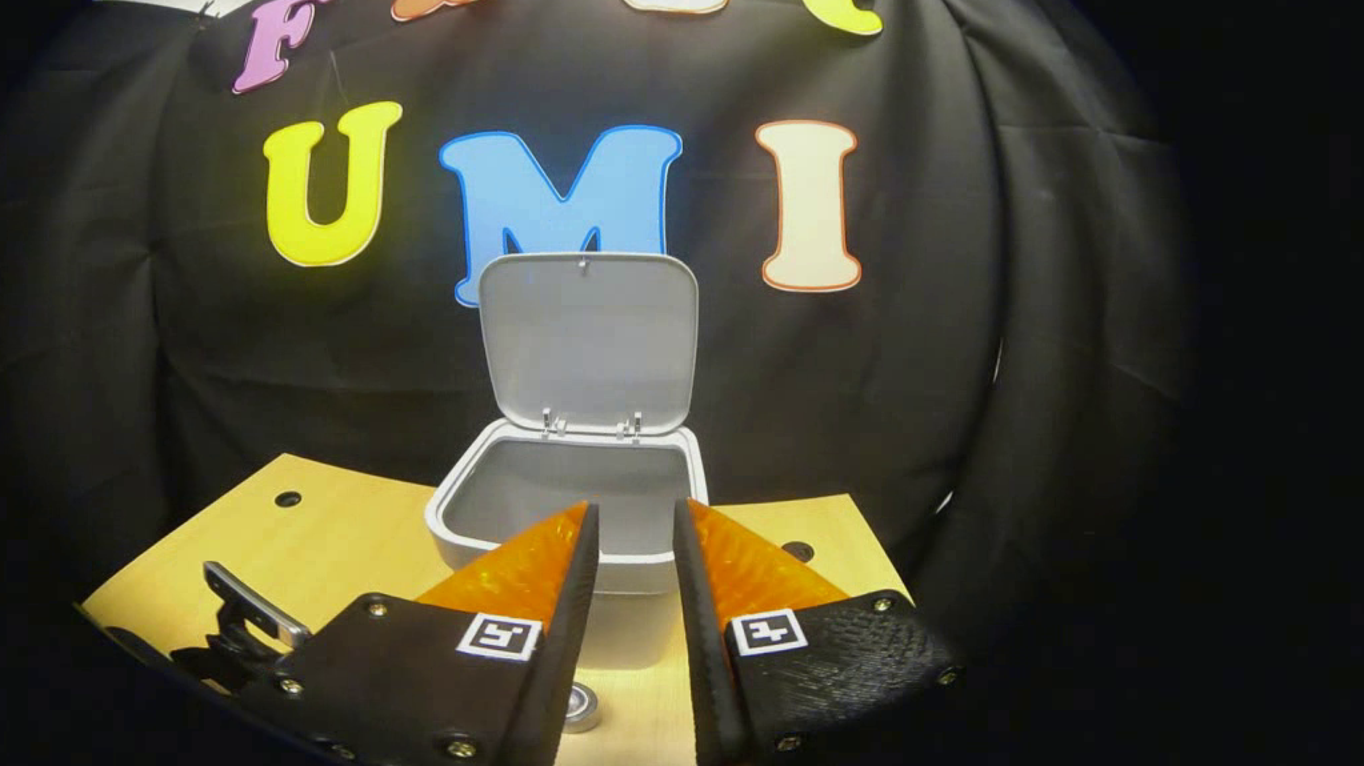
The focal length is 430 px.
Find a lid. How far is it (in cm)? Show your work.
Position in the image: (590, 313)
Endpoints: (484, 343), (695, 343)
Span in the image = 695 - 484 = 211 px
Real span ≈ 19.0 cm
Distance from the camera = focal length · real span / span in the image = 430 · 19.0 / 211 = 38.7 cm
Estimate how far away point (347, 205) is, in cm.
52.4
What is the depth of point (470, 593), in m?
0.081
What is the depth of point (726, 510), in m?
0.662
